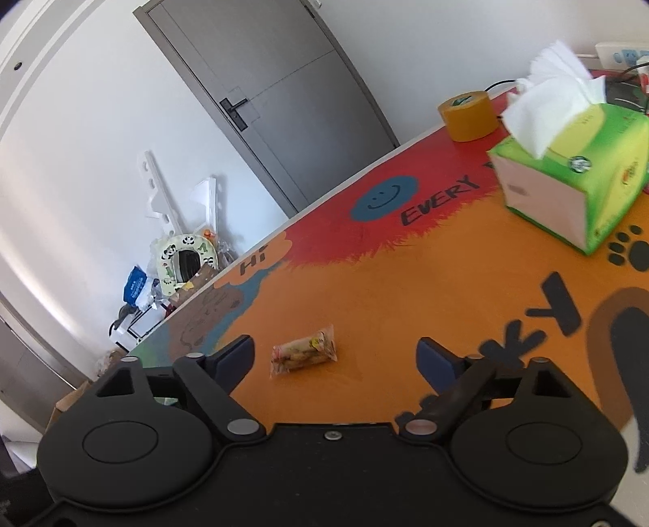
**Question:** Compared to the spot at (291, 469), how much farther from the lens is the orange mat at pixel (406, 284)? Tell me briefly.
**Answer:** Roughly 185 millimetres farther from the camera.

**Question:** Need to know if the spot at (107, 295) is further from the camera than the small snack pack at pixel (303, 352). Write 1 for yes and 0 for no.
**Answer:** 1

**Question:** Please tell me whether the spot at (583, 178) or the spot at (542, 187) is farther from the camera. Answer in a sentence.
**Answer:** The spot at (542, 187), it's more distant.

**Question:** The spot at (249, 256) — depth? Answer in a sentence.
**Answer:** I'd estimate 458 millimetres.

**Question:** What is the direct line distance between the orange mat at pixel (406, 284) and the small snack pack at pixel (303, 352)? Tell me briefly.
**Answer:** Just about 93 millimetres.

